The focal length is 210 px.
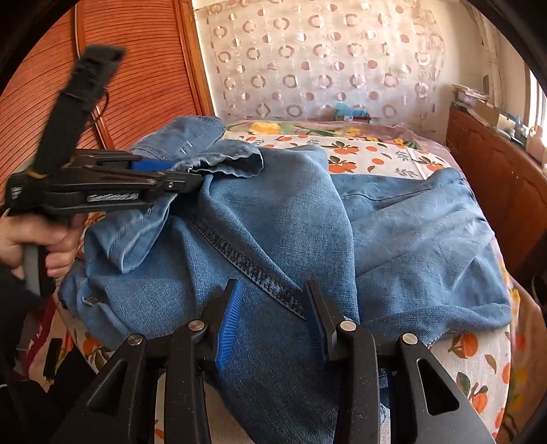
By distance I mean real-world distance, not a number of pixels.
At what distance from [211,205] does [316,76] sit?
198.9 centimetres

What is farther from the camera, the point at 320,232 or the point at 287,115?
the point at 287,115

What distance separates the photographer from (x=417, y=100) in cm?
131.0

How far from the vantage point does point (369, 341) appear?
0.071 metres

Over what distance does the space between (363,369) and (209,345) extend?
57mm

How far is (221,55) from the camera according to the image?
1.515 metres

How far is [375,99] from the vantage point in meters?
1.491

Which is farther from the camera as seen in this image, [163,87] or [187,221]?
[163,87]

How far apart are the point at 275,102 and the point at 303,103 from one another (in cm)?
27.8

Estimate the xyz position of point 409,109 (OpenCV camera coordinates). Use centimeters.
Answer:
(122.3, -112.7, 140.3)

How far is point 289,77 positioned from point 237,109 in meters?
0.639

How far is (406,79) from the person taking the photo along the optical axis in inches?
48.03

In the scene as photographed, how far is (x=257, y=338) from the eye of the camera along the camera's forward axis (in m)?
0.116

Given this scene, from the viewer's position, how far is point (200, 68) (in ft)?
3.296

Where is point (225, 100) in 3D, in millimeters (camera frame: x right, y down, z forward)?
(-485, -1392, 1889)

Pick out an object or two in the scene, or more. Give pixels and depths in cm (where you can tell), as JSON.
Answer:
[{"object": "bed", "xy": [479, 362]}, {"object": "unfolded jeans", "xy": [342, 232], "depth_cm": 15.1}]

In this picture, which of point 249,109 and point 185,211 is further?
point 249,109

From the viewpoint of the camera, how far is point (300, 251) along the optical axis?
0.469 ft
